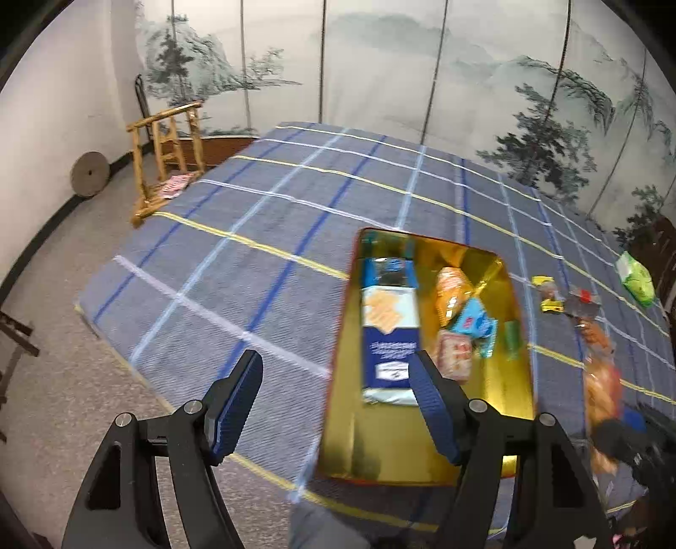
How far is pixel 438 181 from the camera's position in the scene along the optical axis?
0.46 meters

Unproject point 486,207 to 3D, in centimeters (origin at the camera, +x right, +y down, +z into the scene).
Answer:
(28.5, -15.1, 41.9)

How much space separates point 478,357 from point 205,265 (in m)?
0.33

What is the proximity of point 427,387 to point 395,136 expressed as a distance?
122.4cm

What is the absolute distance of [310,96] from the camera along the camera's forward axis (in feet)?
3.33

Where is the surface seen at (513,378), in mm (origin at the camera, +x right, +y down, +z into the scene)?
(171, 88, 198)

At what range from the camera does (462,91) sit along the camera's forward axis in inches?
29.47

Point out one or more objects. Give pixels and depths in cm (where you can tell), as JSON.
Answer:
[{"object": "gold tin", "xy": [519, 392], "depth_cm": 18.2}, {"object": "bamboo chair", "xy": [165, 156], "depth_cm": 95.2}, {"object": "long blue biscuit pack", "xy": [390, 333], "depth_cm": 23.4}, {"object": "green bag", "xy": [634, 278]}]

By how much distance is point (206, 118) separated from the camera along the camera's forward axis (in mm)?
1280

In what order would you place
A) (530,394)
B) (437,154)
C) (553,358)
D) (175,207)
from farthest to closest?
(437,154) > (175,207) > (553,358) > (530,394)

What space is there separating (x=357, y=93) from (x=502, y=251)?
102.3cm

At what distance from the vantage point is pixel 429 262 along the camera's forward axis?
29.8cm

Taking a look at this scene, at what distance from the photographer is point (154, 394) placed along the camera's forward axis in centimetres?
19.4

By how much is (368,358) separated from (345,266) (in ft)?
0.40

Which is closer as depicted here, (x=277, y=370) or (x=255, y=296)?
(x=277, y=370)

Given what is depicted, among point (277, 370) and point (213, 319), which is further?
point (213, 319)

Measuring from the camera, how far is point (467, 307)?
243mm

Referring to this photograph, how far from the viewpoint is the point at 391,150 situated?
0.54 meters
